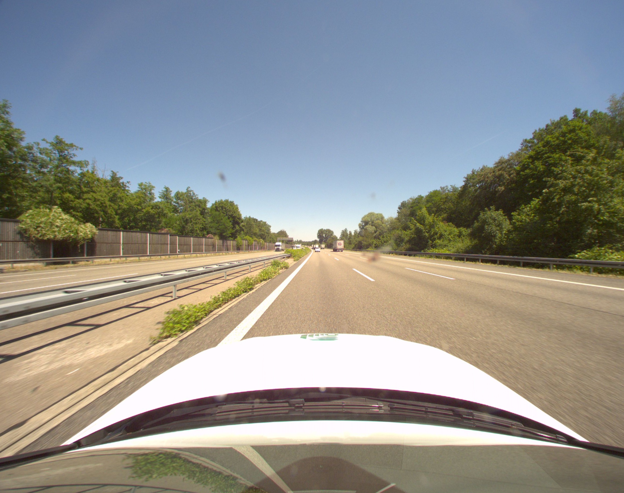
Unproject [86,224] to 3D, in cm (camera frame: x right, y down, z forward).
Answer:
(-2425, -208, 2459)

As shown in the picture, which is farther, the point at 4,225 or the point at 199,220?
the point at 199,220

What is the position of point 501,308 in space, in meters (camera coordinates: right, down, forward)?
(4.48, 1.50, 5.66)

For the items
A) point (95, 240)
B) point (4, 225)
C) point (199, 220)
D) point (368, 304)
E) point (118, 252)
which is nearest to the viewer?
point (368, 304)

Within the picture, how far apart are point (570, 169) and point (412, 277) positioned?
13.5 m

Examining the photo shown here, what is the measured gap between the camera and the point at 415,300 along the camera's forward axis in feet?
21.5

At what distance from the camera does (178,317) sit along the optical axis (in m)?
4.44

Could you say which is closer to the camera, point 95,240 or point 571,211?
point 571,211

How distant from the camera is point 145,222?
3329 centimetres

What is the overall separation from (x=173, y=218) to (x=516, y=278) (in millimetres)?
50896

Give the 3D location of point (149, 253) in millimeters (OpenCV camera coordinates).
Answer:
(-23566, 1144, 33055)

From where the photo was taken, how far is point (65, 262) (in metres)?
22.8

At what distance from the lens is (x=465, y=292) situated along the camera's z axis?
7651 millimetres

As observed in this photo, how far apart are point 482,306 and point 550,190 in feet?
48.4

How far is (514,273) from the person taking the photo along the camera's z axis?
493 inches

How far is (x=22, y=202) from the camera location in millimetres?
22393

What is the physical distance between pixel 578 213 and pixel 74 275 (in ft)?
101

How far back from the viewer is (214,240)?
52272 millimetres

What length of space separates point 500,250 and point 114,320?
1037 inches

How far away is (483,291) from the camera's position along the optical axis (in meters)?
7.73

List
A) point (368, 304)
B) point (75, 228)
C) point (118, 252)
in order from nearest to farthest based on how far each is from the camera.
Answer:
point (368, 304) < point (75, 228) < point (118, 252)

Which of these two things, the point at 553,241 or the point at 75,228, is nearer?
the point at 553,241

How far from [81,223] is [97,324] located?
1193 inches
